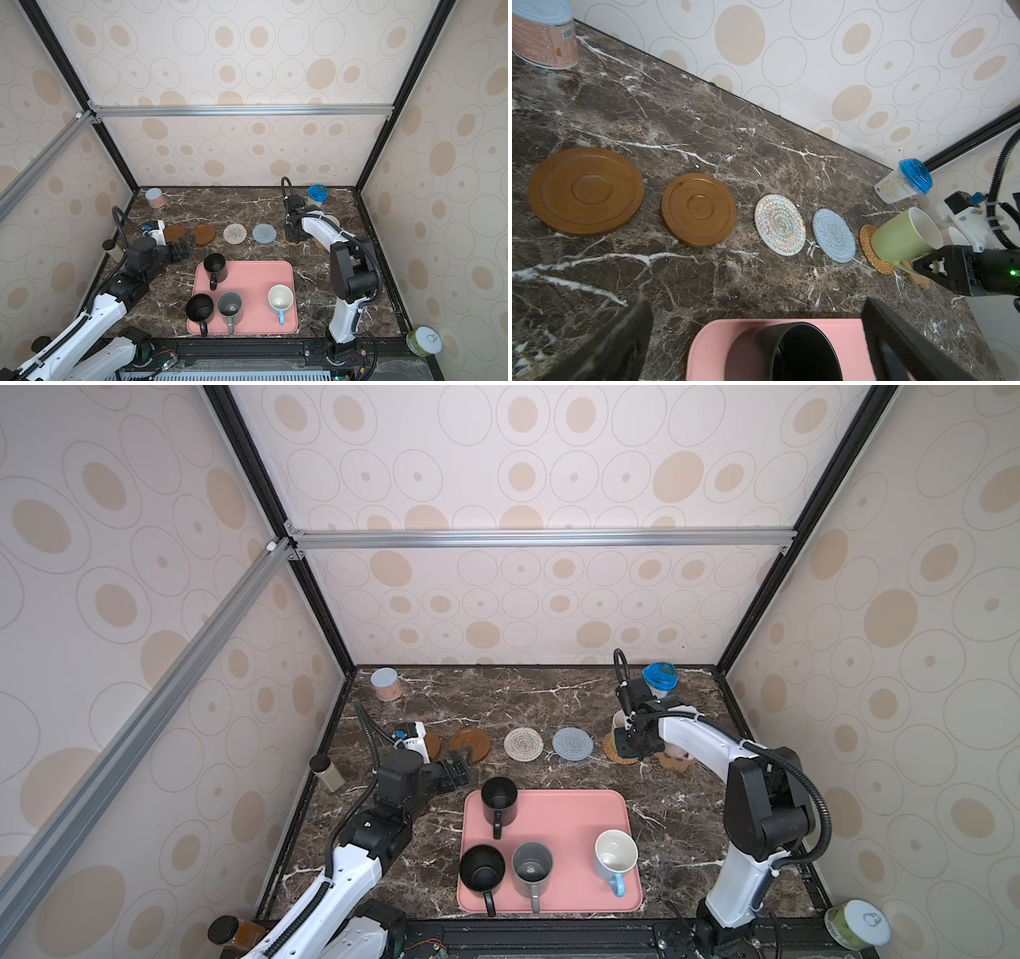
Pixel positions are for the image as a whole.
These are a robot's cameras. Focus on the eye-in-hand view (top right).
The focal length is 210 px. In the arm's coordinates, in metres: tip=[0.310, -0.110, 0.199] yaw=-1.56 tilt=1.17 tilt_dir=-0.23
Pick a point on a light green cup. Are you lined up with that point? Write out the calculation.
Light green cup: pixel (897, 237)
Where the gripper would land if lowered vertically: (671, 339)
Error right in the picture ≈ 0.373 m
Error up in the picture ≈ 0.162 m
Picture right, in the arm's axes = (cos(yaw), sin(yaw)) = (cos(-1.56), sin(-1.56)) = (0.011, -1.000)
Picture up, in the arm's axes = (-sin(yaw), cos(yaw)) = (1.000, 0.011)
Move = error right · picture right + error up · picture up = 0.373 · (0.011, -1.000) + 0.162 · (1.000, 0.011) = (0.166, -0.371) m
Goal = tip + move = (0.310, -0.110) + (0.166, -0.371) = (0.476, -0.481) m
Distance to move = √(0.166² + (-0.371)²) = 0.406 m
Lined up (within 0.02 m)? 0.406 ≥ 0.02, so no
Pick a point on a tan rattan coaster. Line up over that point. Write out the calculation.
Tan rattan coaster: pixel (871, 256)
Where the gripper would land if lowered vertically: (671, 339)
Error right in the picture ≈ 0.376 m
Error up in the picture ≈ 0.148 m
Picture right, in the arm's axes = (cos(yaw), sin(yaw)) = (cos(-1.56), sin(-1.56)) = (0.011, -1.000)
Picture up, in the arm's axes = (-sin(yaw), cos(yaw)) = (1.000, 0.011)
Move = error right · picture right + error up · picture up = 0.376 · (0.011, -1.000) + 0.148 · (1.000, 0.011) = (0.152, -0.374) m
Goal = tip + move = (0.310, -0.110) + (0.152, -0.374) = (0.462, -0.484) m
Distance to move = √(0.152² + (-0.374)²) = 0.404 m
Lined up before moving (within 0.02 m)? 0.404 ≥ 0.02, so no
